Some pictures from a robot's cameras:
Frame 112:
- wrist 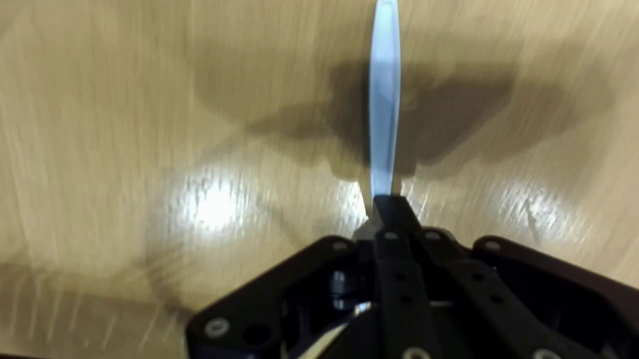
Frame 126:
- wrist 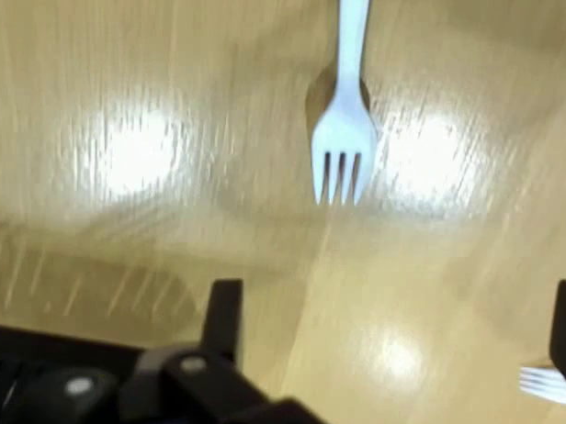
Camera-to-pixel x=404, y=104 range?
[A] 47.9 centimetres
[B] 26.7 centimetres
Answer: B
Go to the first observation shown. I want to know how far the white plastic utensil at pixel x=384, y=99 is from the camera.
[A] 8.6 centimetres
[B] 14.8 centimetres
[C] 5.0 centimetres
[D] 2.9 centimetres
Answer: B
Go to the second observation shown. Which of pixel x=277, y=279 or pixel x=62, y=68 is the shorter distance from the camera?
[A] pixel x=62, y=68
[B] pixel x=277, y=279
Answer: A
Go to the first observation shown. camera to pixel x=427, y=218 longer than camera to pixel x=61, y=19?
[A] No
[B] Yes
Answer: B
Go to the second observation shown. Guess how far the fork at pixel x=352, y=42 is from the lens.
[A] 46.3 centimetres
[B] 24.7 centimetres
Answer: B
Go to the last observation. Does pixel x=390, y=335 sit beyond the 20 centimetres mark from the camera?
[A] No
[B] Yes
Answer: B
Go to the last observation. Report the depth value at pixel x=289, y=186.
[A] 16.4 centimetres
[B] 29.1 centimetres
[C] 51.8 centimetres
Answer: B
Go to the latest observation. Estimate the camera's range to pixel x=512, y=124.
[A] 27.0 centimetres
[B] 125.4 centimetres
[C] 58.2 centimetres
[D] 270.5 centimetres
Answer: A
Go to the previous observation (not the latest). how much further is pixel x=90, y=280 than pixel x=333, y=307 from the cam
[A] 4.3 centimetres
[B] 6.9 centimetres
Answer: B
